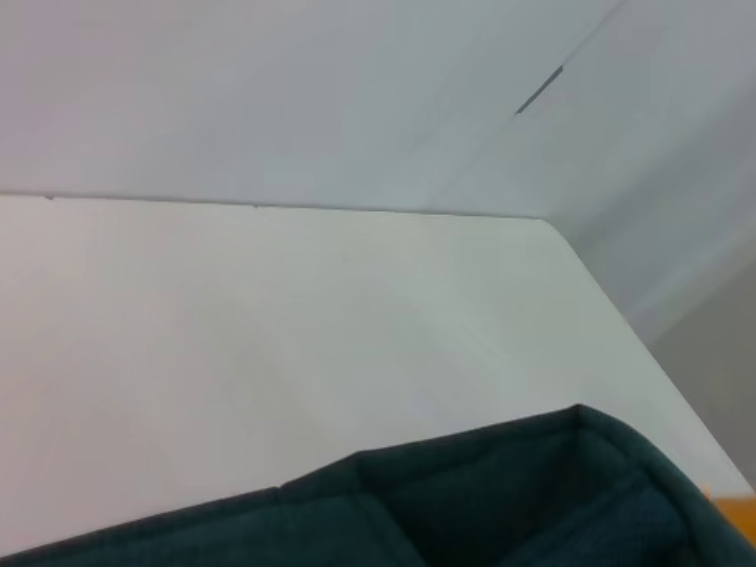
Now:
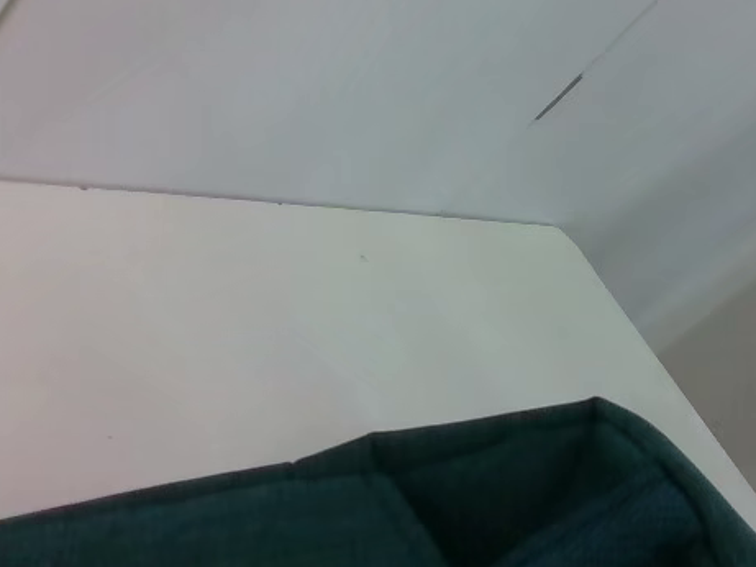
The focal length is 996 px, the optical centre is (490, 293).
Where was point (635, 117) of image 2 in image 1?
[617, 112]
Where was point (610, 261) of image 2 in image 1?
[599, 254]
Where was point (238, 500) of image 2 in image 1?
[226, 526]
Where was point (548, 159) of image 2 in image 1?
[531, 159]
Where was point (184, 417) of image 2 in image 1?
[168, 443]
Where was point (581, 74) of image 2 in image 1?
[560, 74]
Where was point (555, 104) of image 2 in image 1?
[535, 104]
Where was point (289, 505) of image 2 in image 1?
[278, 528]
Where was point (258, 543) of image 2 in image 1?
out of view
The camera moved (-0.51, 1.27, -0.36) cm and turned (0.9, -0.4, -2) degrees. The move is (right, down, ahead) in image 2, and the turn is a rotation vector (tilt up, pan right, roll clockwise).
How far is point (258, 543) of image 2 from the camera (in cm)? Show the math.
Same point in image 1: out of view, so can't triangulate
Estimated depth ≈ 41.1 cm
